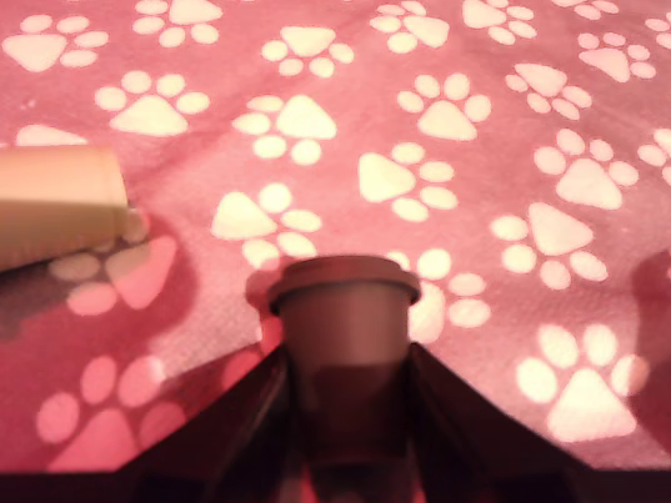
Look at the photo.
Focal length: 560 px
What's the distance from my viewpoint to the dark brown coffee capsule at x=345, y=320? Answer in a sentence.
The camera sees the dark brown coffee capsule at x=345, y=320 at a depth of 11.2 cm.
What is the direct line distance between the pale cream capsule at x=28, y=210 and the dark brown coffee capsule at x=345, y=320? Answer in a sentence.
A straight line from the pale cream capsule at x=28, y=210 to the dark brown coffee capsule at x=345, y=320 would be 7.6 cm long.
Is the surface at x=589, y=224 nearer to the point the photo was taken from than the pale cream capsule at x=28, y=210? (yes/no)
No.
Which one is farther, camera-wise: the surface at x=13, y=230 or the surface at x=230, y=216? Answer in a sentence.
Ranking the surface at x=13, y=230 and the surface at x=230, y=216 by depth, the farther comes out as the surface at x=230, y=216.
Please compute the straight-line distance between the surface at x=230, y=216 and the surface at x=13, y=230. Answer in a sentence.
A straight line from the surface at x=230, y=216 to the surface at x=13, y=230 would be 5.3 cm long.
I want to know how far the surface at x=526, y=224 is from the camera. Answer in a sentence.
The camera is separated from the surface at x=526, y=224 by 17.3 cm.
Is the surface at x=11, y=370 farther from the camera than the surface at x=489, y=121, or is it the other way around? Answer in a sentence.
Between the surface at x=11, y=370 and the surface at x=489, y=121, the object deeper in the scene is the surface at x=489, y=121.
